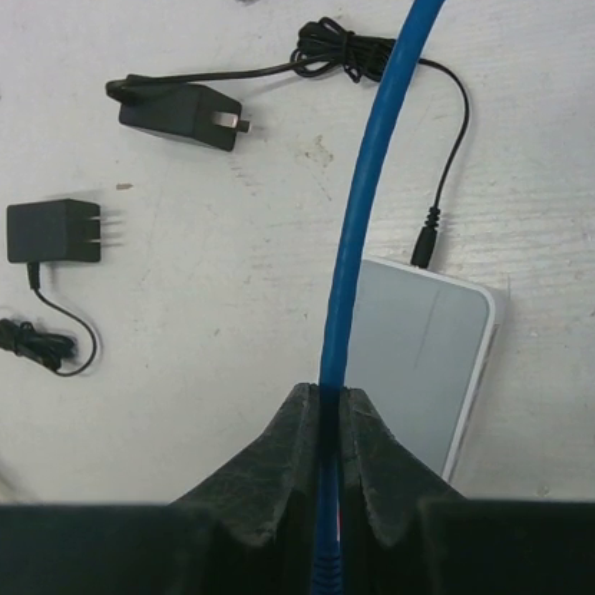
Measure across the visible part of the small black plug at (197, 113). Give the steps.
Physical size ~ 6.7 cm
Edge pixels: (111, 95), (249, 125)
Size in pixels = sqrt((249 - 111)**2 + (125 - 95)**2) = 141 px
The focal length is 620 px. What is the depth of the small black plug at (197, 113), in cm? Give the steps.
Depth = focal length * physical size / size in pixels = 620 * 6.7 / 141 = 29.5 cm
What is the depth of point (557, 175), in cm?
26.0
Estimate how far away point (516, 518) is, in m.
0.03
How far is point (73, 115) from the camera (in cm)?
37.2
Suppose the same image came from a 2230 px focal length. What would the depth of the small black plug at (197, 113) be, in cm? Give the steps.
Depth = focal length * physical size / size in pixels = 2230 * 6.7 / 141 = 106.0 cm
